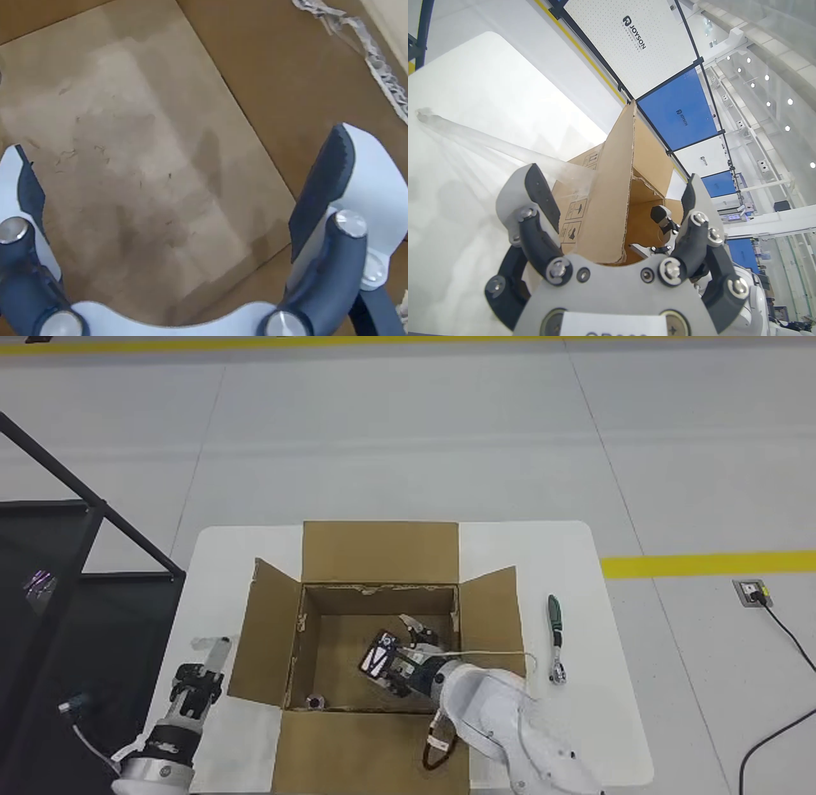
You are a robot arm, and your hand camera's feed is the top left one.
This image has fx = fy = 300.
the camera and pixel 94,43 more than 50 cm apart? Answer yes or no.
no
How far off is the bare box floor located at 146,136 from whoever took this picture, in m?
Around 0.273 m.
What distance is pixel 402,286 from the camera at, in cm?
Roughly 18.7 cm from the viewpoint.
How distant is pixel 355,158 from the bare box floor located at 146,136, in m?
I'd say 0.212 m.
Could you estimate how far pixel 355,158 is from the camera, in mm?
Pixel 355,158 sits about 86 mm away.
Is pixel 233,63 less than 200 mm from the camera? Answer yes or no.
no
